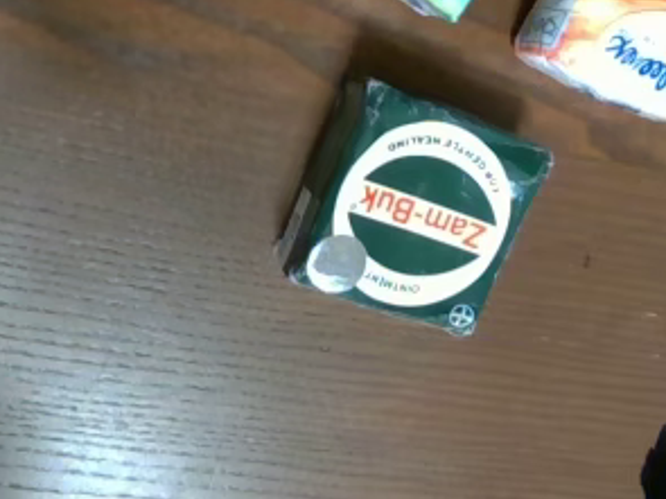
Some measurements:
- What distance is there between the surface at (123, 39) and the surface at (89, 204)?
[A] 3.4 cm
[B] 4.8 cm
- B
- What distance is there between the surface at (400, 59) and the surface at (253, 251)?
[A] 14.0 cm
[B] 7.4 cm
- B
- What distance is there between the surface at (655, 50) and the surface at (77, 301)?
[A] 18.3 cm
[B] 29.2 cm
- A
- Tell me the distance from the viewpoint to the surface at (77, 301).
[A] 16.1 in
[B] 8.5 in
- B
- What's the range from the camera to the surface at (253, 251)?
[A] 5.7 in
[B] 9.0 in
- B
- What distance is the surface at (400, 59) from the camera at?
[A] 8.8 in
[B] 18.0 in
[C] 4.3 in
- A
